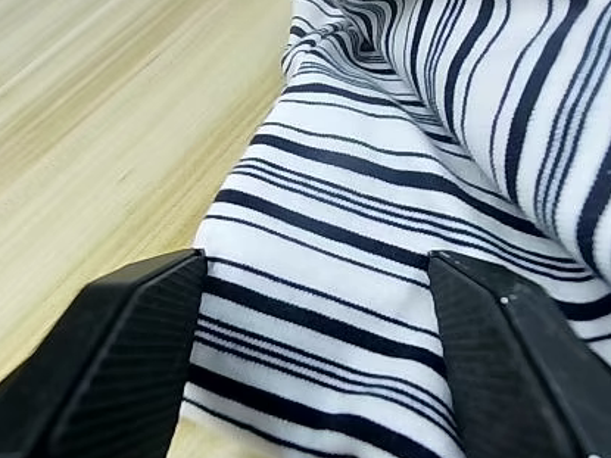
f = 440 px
What is the direct line distance between pixel (206, 181) and the T-shirt near (517, 83)?
A. 10.6 centimetres
B. 17.0 centimetres
A. 10.6 centimetres

From where the camera stands, is pixel (206, 181) or the T-shirt near (517, 83) closer?
A. pixel (206, 181)
B. the T-shirt near (517, 83)
B. the T-shirt near (517, 83)

How do pixel (211, 125) and pixel (199, 320) compare, which is closer to the camera?
A. pixel (211, 125)
B. pixel (199, 320)
B. pixel (199, 320)

I want the depth gap: how far behind pixel (421, 64) is pixel (97, 130)?
A. 9.5 centimetres
B. 15.7 centimetres
A. 9.5 centimetres

depth from camera for pixel (488, 43)
A. 5.7 centimetres
B. 9.3 centimetres
C. 2.2 centimetres
D. 3.5 centimetres
B. 9.3 centimetres

